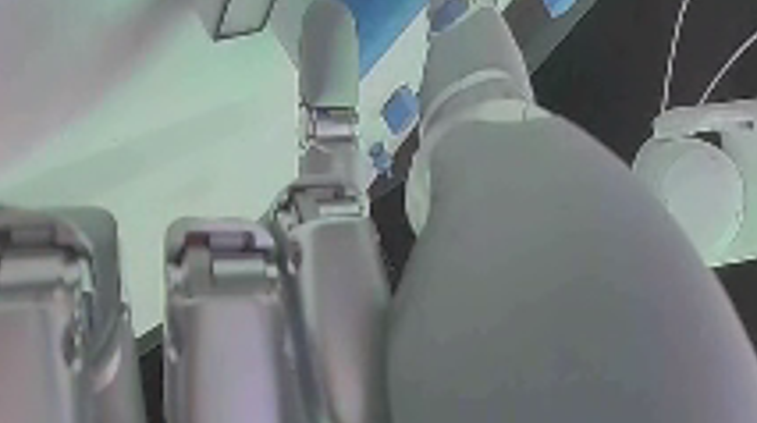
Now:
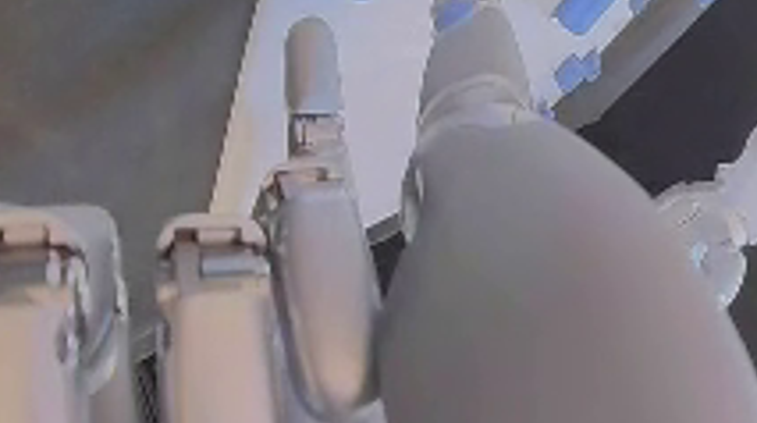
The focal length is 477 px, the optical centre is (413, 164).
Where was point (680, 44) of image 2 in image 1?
[563, 48]
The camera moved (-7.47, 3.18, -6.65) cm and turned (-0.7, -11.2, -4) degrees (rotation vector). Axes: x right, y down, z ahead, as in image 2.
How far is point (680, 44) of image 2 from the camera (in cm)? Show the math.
Match in image 1: (563, 48)
Lens distortion: too large to triangulate
Estimated depth ≈ 77.6 cm
